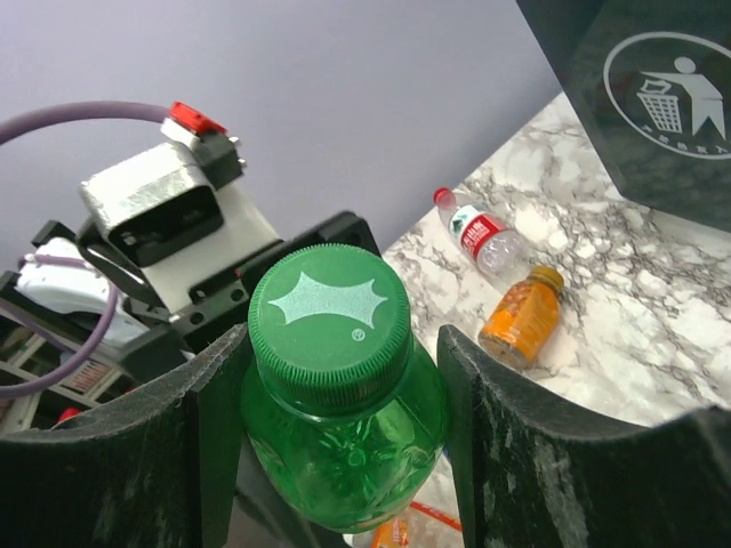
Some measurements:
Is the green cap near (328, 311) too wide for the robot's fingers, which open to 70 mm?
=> no
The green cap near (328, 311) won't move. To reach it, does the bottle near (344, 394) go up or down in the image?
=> up
